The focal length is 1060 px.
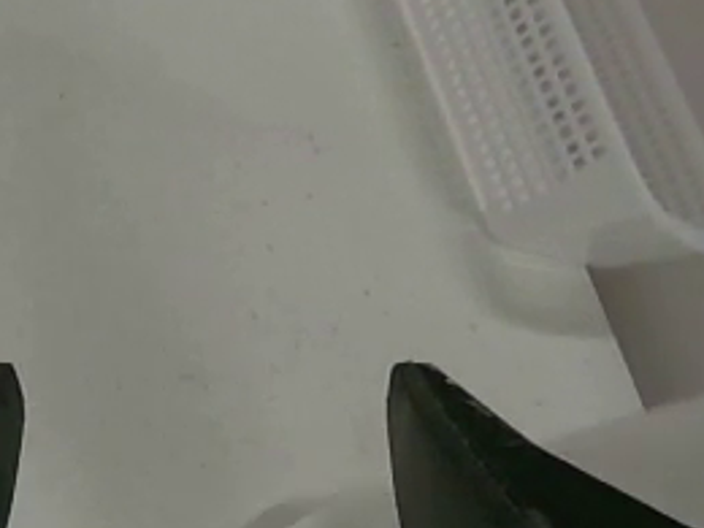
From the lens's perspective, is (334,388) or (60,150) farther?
(334,388)

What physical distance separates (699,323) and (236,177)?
486 millimetres

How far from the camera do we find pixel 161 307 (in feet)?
1.284

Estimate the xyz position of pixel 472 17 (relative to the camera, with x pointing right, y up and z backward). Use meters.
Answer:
(0.075, 0.157, -0.686)

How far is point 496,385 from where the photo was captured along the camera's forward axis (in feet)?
1.965

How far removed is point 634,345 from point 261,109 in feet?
1.394

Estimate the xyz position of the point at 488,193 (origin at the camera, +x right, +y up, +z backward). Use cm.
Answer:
(8.4, 4.4, -68.0)

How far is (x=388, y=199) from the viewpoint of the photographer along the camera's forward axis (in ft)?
1.935

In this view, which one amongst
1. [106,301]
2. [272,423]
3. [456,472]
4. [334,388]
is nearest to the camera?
[456,472]

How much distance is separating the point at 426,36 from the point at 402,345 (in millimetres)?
267

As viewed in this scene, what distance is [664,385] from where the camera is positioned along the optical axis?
0.828 metres

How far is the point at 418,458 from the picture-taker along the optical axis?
12.9 cm

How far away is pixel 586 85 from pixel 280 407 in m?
0.303

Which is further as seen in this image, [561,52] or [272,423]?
[561,52]

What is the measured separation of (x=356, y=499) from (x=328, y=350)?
0.225 feet

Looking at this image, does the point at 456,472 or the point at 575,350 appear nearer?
the point at 456,472

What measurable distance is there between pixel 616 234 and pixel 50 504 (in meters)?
0.449

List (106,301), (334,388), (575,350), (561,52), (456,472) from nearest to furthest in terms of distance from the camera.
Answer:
(456,472), (106,301), (334,388), (561,52), (575,350)

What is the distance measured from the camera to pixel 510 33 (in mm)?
664

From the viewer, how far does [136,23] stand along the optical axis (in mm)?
462

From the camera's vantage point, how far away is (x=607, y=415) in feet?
2.358

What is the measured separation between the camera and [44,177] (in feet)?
1.211

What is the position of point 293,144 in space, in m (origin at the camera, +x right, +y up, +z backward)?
(-0.030, 0.059, -0.529)
